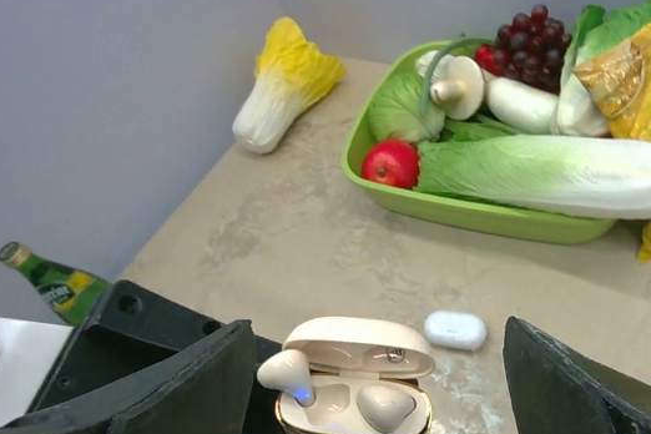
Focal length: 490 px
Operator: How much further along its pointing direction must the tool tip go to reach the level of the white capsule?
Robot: 19.9 centimeters
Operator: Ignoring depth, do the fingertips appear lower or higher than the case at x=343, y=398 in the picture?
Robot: higher
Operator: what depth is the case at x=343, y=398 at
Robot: 16.9 centimeters
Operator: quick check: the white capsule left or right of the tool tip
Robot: right
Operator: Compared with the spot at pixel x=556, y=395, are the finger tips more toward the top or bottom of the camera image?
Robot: top
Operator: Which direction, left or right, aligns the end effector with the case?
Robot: left
